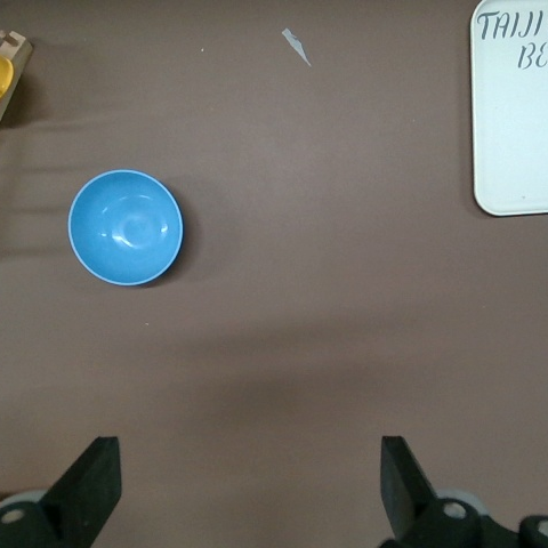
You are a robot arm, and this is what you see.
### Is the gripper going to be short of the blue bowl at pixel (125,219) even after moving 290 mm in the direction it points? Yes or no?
yes

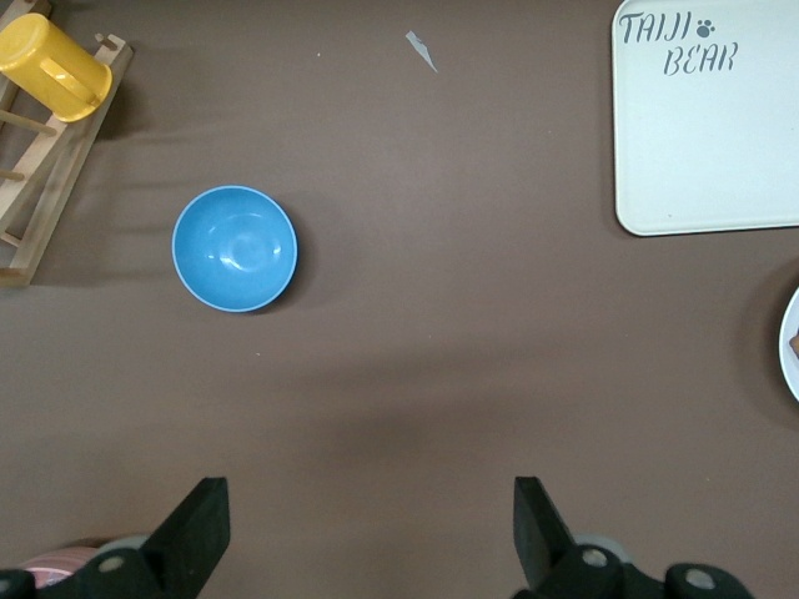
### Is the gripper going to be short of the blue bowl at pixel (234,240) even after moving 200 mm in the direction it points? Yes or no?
yes

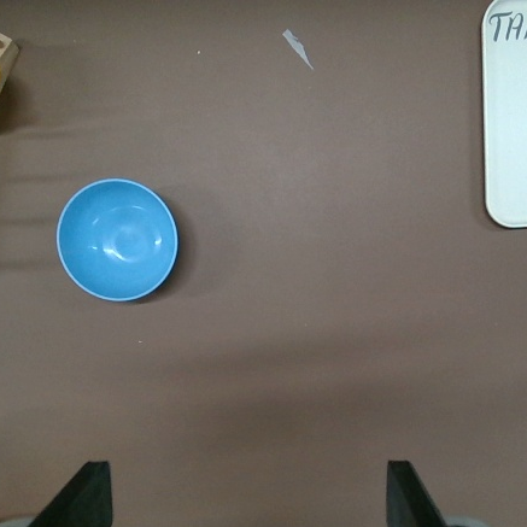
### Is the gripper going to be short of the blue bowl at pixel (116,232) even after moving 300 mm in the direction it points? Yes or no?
yes

